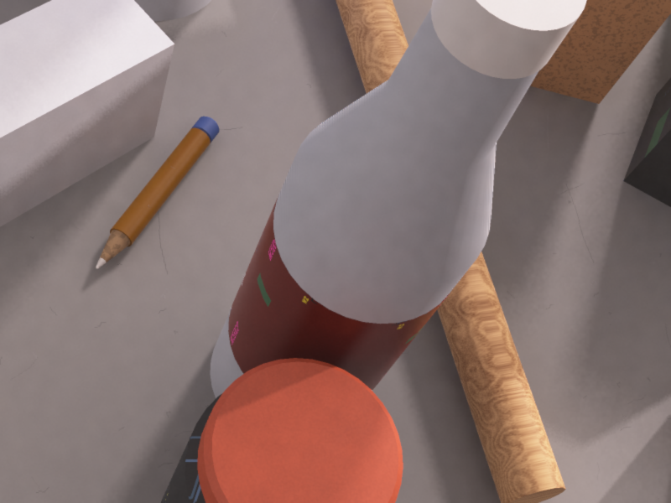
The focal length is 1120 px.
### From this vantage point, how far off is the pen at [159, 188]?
0.449 m.

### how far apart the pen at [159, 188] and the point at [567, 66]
0.205 m.

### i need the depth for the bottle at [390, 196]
0.286 m.

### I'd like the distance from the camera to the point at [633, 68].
0.566 m.

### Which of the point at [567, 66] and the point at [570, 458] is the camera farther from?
The point at [567, 66].

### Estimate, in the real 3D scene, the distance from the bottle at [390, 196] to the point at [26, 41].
0.182 m.

